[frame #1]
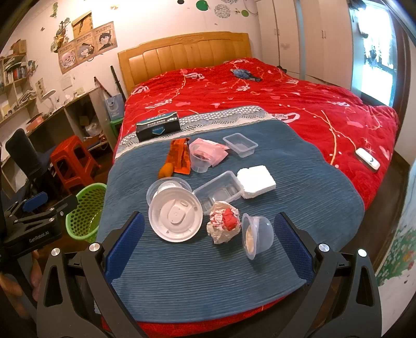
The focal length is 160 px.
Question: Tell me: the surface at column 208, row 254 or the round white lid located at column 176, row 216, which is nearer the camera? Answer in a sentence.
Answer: For the surface at column 208, row 254 versus the round white lid located at column 176, row 216, closer to the camera is the surface at column 208, row 254.

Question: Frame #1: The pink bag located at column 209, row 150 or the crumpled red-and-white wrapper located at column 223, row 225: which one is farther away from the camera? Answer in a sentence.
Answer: Of the pink bag located at column 209, row 150 and the crumpled red-and-white wrapper located at column 223, row 225, the more remote from the camera is the pink bag.

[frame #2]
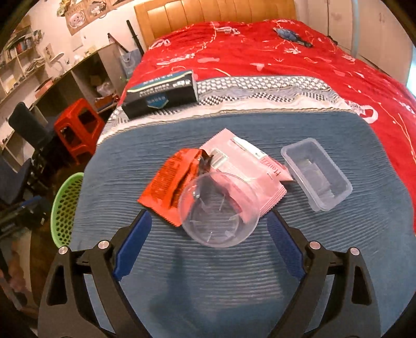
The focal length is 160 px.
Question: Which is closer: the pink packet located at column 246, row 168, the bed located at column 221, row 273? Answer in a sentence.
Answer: Comparing the pink packet located at column 246, row 168 with the bed located at column 221, row 273, the nearer to the camera is the bed.

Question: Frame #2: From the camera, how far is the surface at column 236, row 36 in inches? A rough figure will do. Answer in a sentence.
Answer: The distance from the camera to the surface at column 236, row 36 comes out to 36 inches.

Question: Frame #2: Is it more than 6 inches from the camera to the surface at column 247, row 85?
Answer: yep

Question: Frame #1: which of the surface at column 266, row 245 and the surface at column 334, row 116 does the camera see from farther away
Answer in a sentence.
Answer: Between the surface at column 266, row 245 and the surface at column 334, row 116, the one lying at greater depth is the surface at column 334, row 116.

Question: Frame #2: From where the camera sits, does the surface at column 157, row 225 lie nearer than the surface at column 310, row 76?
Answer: yep

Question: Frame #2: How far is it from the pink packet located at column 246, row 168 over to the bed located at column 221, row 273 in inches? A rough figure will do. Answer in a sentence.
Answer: The 3D distance between the pink packet located at column 246, row 168 and the bed located at column 221, row 273 comes to 4 inches.

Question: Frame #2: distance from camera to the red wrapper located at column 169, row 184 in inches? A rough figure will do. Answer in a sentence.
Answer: The red wrapper located at column 169, row 184 has a depth from the camera of 7 inches.

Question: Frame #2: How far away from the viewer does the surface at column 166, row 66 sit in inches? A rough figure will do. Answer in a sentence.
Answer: The camera sees the surface at column 166, row 66 at a depth of 22 inches.

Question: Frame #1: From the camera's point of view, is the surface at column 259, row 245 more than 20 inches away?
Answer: nope

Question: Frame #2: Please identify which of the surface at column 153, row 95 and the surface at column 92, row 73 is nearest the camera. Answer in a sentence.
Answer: Between the surface at column 92, row 73 and the surface at column 153, row 95, the nearer to the camera turns out to be the surface at column 153, row 95.

